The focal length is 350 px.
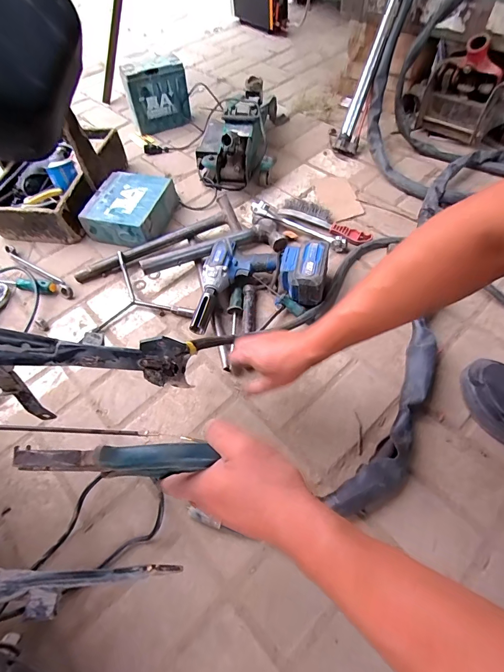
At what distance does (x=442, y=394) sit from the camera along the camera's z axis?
58.3 centimetres

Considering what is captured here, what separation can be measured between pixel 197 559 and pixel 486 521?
40.1cm

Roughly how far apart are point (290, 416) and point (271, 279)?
296 mm

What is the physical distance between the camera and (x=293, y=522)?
243 millimetres

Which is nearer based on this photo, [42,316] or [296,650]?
[296,650]

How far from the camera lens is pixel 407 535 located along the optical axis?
1.588 feet

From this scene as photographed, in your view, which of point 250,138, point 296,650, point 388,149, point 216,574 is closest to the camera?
point 296,650

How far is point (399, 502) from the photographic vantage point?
50.4 centimetres

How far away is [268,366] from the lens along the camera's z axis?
449mm

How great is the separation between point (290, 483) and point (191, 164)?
0.991 metres

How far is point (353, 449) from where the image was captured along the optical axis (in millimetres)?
549

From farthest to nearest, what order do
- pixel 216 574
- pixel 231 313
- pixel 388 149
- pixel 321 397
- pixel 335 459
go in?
pixel 388 149
pixel 231 313
pixel 321 397
pixel 335 459
pixel 216 574

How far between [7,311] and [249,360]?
594mm

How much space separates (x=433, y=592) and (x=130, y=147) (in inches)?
48.73

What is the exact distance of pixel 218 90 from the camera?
1.297 meters

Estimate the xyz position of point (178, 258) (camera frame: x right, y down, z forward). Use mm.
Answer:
(-155, -163, 743)

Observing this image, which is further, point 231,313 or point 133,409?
point 231,313

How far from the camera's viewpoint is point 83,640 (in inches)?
17.68

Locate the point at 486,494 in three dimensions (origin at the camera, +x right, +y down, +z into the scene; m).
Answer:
(0.333, 0.225, 0.502)

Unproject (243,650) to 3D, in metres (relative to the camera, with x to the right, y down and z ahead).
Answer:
(-0.011, 0.382, 0.430)

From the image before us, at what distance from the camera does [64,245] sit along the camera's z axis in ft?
2.794

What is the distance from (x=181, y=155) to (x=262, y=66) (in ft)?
1.993

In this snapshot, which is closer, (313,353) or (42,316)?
(313,353)
